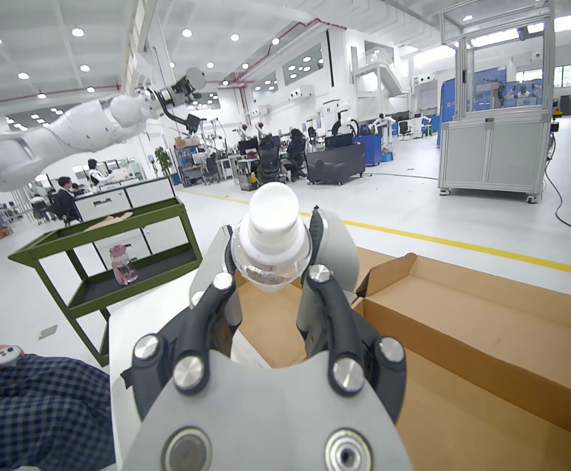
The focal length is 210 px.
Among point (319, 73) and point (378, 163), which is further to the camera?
point (319, 73)

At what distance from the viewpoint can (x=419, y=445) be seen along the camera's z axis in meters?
0.235

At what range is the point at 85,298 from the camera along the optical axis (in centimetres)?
102.3

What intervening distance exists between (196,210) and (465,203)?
3825 millimetres

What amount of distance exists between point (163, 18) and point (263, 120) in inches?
127.48

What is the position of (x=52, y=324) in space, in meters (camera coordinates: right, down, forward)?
(-1.736, 0.761, 1.539)

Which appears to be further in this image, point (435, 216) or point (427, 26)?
point (427, 26)

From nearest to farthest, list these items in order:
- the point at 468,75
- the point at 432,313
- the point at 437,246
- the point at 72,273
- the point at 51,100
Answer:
the point at 432,313
the point at 437,246
the point at 468,75
the point at 72,273
the point at 51,100

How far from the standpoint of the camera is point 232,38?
198.31 inches

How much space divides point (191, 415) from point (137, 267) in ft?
4.844

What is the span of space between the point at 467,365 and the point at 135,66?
20.848 ft

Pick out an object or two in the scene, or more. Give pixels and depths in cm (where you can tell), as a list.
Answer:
- aluminium-framed enclosure (494, 111): 175.0 cm
- pink bottle (123, 265): 112.4 cm
- green two-shelf cart (67, 243): 84.6 cm
- checked cloth (48, 401)

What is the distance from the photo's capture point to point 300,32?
203.34 inches

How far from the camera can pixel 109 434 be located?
0.516 meters

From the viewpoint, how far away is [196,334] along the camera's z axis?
0.223ft

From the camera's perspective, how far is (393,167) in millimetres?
4024

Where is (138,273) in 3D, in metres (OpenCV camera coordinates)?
(-0.794, 0.266, 1.217)

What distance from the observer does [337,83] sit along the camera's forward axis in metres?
5.459
